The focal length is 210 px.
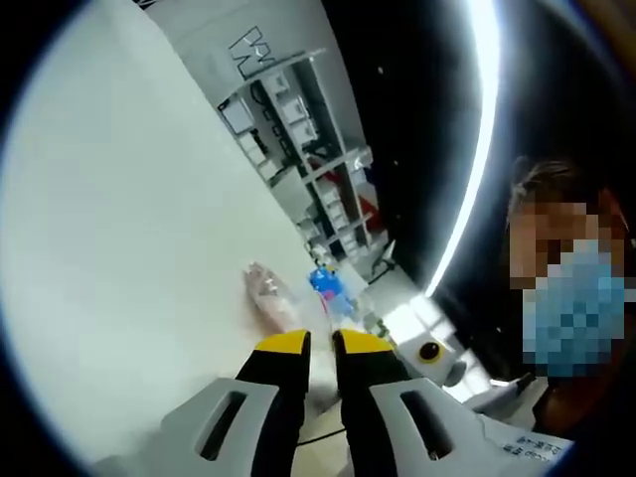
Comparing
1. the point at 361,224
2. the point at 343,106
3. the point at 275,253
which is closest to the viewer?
the point at 275,253

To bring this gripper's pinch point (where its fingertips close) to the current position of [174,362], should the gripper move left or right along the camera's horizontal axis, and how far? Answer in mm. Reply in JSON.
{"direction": "left", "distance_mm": 70}

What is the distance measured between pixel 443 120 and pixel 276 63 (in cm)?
228.8

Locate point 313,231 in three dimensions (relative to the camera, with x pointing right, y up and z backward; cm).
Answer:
(-16.8, 14.3, -397.6)

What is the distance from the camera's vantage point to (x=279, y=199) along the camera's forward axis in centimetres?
161.2

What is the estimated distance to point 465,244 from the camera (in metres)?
2.911

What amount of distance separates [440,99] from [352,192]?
86.89 inches

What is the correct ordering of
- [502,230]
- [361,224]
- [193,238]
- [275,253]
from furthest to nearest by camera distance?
[361,224] > [502,230] > [275,253] > [193,238]

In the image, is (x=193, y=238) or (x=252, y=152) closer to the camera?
(x=193, y=238)

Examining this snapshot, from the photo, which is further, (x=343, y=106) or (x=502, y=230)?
(x=343, y=106)

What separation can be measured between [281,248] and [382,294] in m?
4.791

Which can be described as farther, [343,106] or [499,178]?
[343,106]

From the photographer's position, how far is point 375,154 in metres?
3.892

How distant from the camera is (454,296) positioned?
385.6 cm

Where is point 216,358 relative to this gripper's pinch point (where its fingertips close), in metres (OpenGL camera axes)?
(-0.062, -0.023, 0.022)

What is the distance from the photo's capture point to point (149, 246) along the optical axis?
3.91 inches

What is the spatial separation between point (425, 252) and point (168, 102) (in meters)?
5.117

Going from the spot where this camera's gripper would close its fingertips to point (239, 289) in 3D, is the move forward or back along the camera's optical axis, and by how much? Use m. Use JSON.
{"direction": "forward", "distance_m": 0.072}

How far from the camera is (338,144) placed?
9.196 feet

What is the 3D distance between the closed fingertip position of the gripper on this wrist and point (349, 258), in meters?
4.972

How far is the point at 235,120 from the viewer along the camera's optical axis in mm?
2041

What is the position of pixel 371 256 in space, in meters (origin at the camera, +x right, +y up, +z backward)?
(1.262, -0.472, -5.369)

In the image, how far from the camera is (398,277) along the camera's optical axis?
5.043 metres

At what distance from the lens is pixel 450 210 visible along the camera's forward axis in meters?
3.005

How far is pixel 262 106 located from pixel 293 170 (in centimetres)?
168.0

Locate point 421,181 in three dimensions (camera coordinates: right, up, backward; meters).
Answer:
(1.696, 0.978, -3.231)

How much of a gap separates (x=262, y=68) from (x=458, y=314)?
591.1 centimetres
